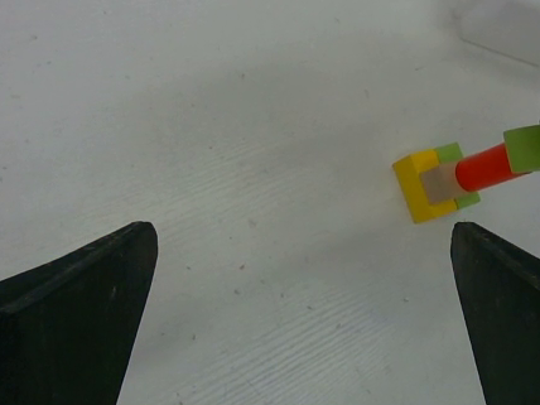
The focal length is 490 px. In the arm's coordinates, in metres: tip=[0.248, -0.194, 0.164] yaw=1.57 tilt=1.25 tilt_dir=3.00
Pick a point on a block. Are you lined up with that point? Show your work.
Block: pixel (535, 146)
Going straight down, the gripper lands at: (198, 313)
Offset right in the picture ≈ 0.161 m
Offset up in the picture ≈ 0.086 m
Picture right, in the arm's axes = (cos(yaw), sin(yaw)) = (cos(1.57), sin(1.57)) = (0.001, 1.000)
Picture up, in the arm's axes = (-sin(yaw), cos(yaw)) = (-1.000, 0.001)
Move = offset right · picture right + offset up · picture up = 0.161 · (0.001, 1.000) + 0.086 · (-1.000, 0.001) = (-0.086, 0.161) m
New position = tip + move = (0.248, -0.194) + (-0.086, 0.161) = (0.162, -0.033) m
Distance to move = √((-0.086)² + 0.161²) = 0.183 m
Lined up (within 0.02 m)? 0.183 ≥ 0.02, so no
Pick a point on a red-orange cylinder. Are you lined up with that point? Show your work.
Red-orange cylinder: pixel (482, 170)
Going straight down, the gripper lands at: (198, 313)
Offset right in the picture ≈ 0.164 m
Offset up in the picture ≈ 0.090 m
Picture right, in the arm's axes = (cos(yaw), sin(yaw)) = (cos(1.57), sin(1.57)) = (0.001, 1.000)
Picture up, in the arm's axes = (-sin(yaw), cos(yaw)) = (-1.000, 0.001)
Move = offset right · picture right + offset up · picture up = 0.164 · (0.001, 1.000) + 0.090 · (-1.000, 0.001) = (-0.090, 0.164) m
New position = tip + move = (0.248, -0.194) + (-0.090, 0.164) = (0.158, -0.030) m
Distance to move = √((-0.090)² + 0.164²) = 0.187 m
Lined up (within 0.02 m)? 0.187 ≥ 0.02, so no
